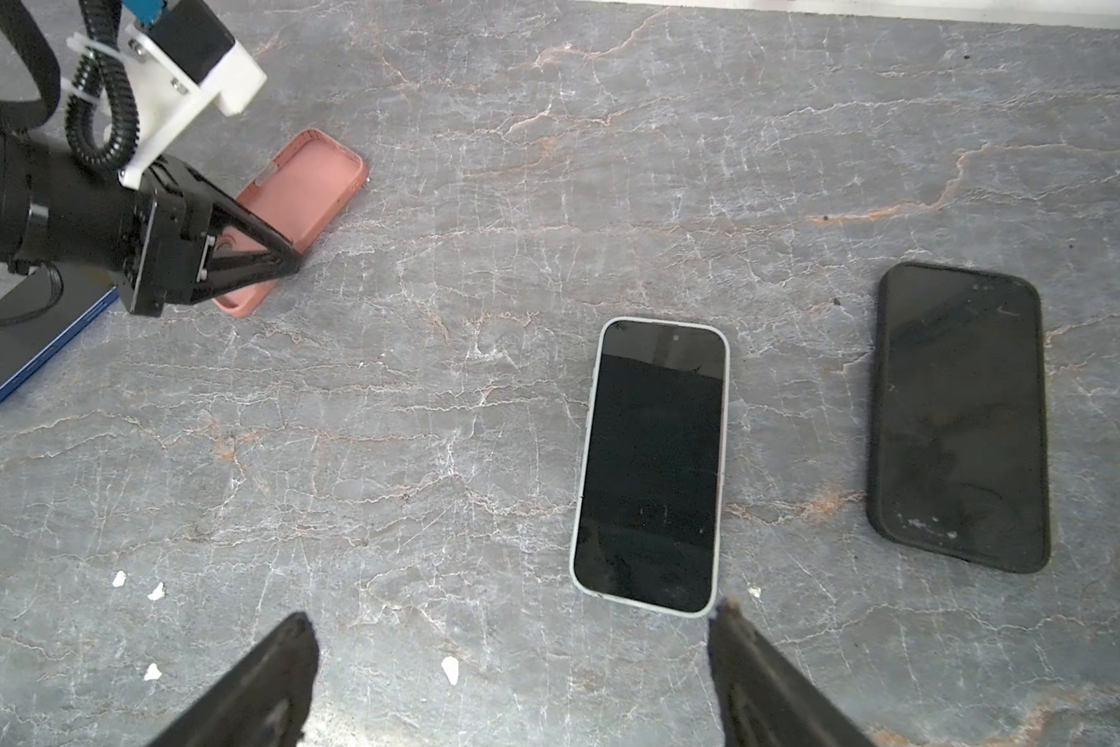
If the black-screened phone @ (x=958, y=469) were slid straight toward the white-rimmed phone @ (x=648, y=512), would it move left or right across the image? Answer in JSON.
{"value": "left"}
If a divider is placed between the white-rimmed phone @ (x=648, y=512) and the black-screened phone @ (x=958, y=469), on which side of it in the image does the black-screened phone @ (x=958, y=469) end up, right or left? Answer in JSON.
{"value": "right"}
